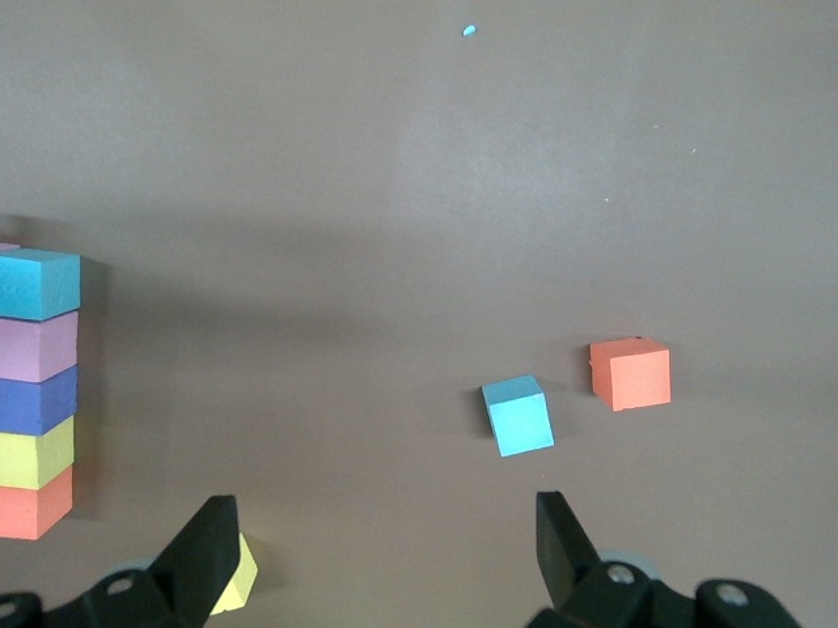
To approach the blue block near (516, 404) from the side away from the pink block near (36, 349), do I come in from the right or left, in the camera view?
Right.

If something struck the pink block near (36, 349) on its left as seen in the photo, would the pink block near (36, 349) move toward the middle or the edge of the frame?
The middle.

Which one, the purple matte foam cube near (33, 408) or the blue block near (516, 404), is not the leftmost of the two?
The blue block.

